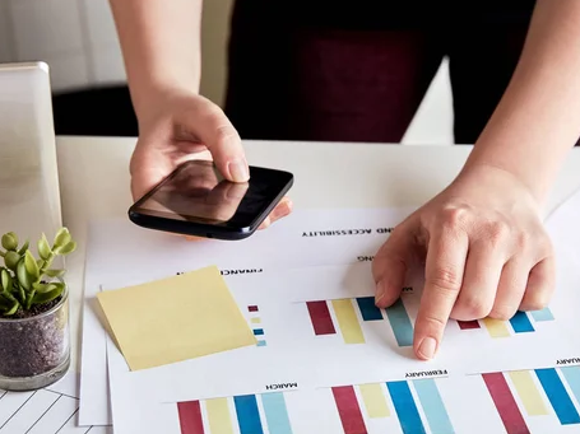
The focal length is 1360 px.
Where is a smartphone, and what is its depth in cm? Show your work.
Pixel: (210, 201)
Edges: (128, 211), (288, 190)
Size in pixels = sqrt((288 - 128)^2 + (211 - 190)^2) = 161 px
Actual size: about 9.6 cm
Distance from the camera = focal length * actual size / size in pixels = 1360 * 9.6 / 161 = 81.1 cm
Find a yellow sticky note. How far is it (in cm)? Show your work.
Pixel: (175, 318)
Edges: (108, 322), (244, 316)
Size in pixels = sqrt((244 - 108)^2 + (322 - 316)^2) = 136 px
Actual size: about 7.6 cm
Distance from the camera = focal length * actual size / size in pixels = 1360 * 7.6 / 136 = 76.0 cm
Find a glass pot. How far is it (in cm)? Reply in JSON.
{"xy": [22, 344], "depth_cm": 70.4}
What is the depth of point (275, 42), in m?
1.071
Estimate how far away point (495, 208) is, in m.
0.811
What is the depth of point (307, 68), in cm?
106.7
